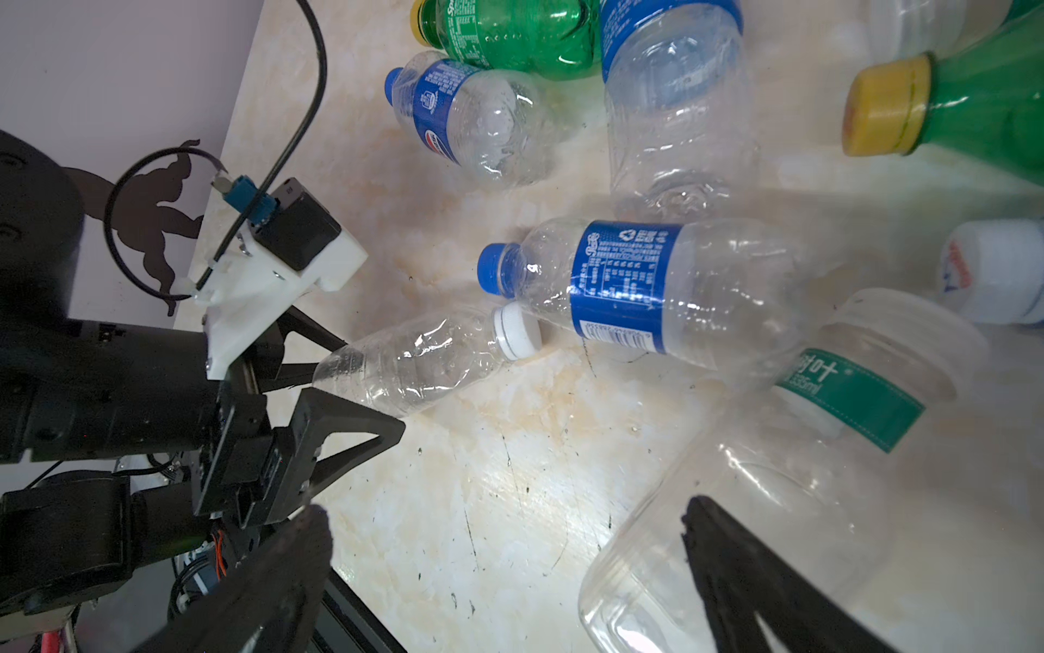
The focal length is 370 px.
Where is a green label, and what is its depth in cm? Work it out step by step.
Pixel: (861, 398)
Endpoints: (837, 417), (867, 369)
Span in pixels = sqrt((867 - 837)^2 + (417 - 369)^2) = 57 px
Real span: about 1.9 cm
Depth = focal length * real span / span in pixels = 370 * 1.9 / 57 = 12.3 cm
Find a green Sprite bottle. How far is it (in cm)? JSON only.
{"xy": [538, 37], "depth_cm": 21.0}
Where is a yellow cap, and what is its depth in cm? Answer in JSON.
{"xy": [886, 110], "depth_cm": 13.1}
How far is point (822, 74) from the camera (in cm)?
17.6
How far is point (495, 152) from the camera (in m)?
0.208
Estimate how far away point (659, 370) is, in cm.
19.6
